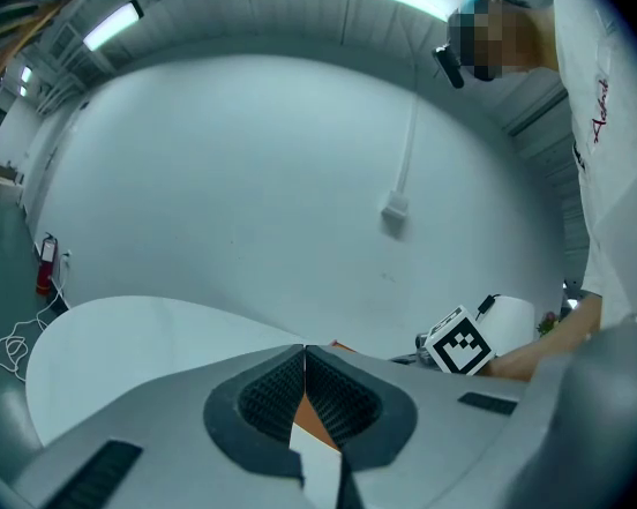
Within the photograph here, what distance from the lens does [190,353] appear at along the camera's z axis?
0.235 metres

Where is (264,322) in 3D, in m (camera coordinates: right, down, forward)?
(-0.186, 0.240, 0.567)

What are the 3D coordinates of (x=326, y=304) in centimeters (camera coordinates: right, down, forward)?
(2.8, 17.3, 59.4)

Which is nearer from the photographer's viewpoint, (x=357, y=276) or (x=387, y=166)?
(x=357, y=276)

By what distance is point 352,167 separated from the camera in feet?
2.187

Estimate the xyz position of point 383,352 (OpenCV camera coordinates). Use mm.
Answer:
(251, 367, 589)

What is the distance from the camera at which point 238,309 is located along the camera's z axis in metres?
0.562

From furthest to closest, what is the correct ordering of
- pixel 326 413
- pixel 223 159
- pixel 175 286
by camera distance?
pixel 223 159
pixel 175 286
pixel 326 413

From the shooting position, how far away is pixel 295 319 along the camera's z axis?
1.900 ft

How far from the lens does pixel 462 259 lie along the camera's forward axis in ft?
2.202

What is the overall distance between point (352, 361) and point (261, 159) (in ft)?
2.466

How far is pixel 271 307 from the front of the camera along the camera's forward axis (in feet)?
1.889

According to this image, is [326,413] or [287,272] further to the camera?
[287,272]

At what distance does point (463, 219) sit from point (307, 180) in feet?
2.404

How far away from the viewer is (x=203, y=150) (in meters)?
0.623

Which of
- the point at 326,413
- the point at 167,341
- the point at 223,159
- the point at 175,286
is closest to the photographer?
the point at 326,413

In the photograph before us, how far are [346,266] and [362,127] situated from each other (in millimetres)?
640

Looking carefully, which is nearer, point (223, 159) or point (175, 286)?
point (175, 286)

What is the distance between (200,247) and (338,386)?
0.685 meters

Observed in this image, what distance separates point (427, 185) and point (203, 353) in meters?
0.961

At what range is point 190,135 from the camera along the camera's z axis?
2.060 ft

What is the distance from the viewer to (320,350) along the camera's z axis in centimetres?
9.8

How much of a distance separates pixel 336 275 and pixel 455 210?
641 mm
